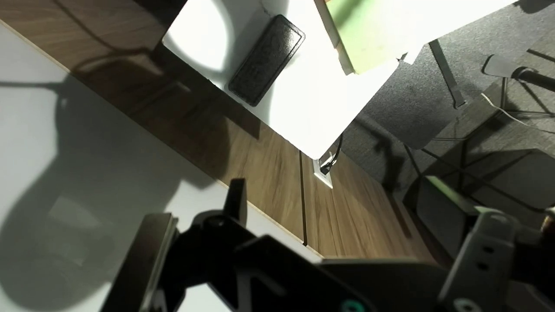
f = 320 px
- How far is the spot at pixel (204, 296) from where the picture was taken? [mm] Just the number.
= 389
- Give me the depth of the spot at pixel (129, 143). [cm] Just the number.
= 49.6
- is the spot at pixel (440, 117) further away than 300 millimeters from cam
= Yes.
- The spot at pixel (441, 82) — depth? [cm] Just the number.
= 49.2
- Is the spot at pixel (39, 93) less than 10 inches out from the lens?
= No.
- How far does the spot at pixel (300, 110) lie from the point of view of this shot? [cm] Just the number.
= 47.3
